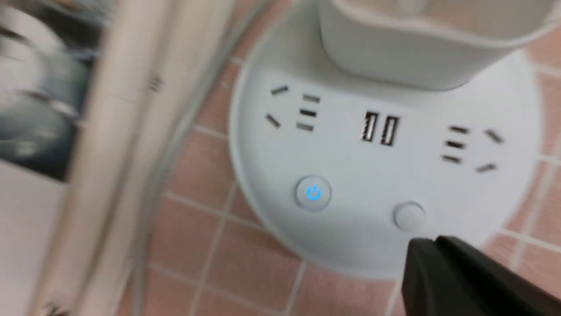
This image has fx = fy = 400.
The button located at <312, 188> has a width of 1.5 cm.
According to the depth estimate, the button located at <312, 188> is 16.9 cm from the camera.
